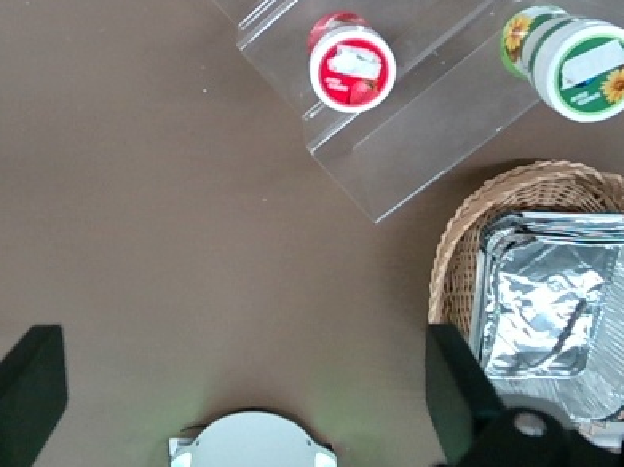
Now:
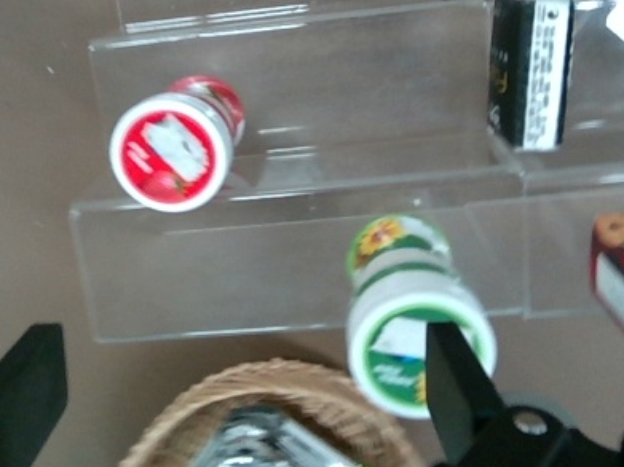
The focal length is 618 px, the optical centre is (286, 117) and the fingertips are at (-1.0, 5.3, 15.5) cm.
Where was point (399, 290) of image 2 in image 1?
[555, 47]
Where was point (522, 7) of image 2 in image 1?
out of view
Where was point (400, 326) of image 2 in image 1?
[571, 64]
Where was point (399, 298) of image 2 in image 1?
[559, 50]
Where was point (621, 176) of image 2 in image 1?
out of view
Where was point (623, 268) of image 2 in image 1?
out of view
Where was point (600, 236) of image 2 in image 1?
out of view
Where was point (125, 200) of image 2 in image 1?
[343, 118]
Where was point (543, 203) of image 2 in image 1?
out of view
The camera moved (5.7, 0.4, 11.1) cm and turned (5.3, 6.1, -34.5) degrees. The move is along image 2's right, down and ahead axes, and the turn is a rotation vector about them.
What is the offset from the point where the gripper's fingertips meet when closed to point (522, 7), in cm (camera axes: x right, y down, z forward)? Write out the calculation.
Match in image 1: out of view, so can't triangulate
Depth by eye: about 29.5 cm
Right of the camera = (x - centre x) * depth / focal length = (522 - 286) * 29.5 / 618 = 11.3 cm
Down from the camera = (y - centre y) * depth / focal length = (7 - 117) * 29.5 / 618 = -5.3 cm
Offset = (right, down, depth) - fingertips = (11.3, -5.3, 29.5) - (-1.0, 5.3, 15.5) = (12.3, -10.6, 14.0) cm
Between the fingers? no
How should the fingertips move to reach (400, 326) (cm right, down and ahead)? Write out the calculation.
Match in image 1: (571, 64)
Lens distortion: small
Corrected for the turn = (571, 64) rotated by (-5.3, -6.1, 34.5) degrees = (465, 265)
Disparity in x = 465 - 400 = 65 px
Pixels from centre = 465 - 286 = 179 px
Depth = (focal length * move right - pixels from centre * move ahead) / disparity = (618 * 5.7 - 179 * 11.1) / 65 = (3522.6 - 1986.9) / 65 = 1535.7 / 65 = 23.6 cm
Right of the camera = (x - centre x) * depth / focal length = (400 - 286) * 23.6 / 618 = 4.4 cm
Down from the camera = (y - centre y) * depth / focal length = (326 - 117) * 23.6 / 618 = 8.0 cm
Offset = (right, down, depth) - fingertips = (4.4, 8.0, 23.6) - (-1.0, 5.3, 15.5) = (5.4, 2.7, 8.1) cm
Between the fingers? no
